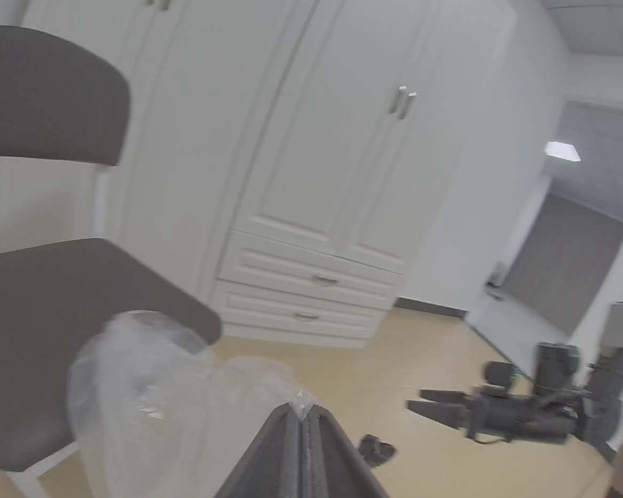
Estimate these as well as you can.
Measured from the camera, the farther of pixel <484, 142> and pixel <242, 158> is pixel <484, 142>.
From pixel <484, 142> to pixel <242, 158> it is 178 centimetres.
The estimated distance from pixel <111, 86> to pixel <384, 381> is 137 centimetres.
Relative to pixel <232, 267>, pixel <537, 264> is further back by 402 centimetres.
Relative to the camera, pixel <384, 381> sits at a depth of 114 centimetres.
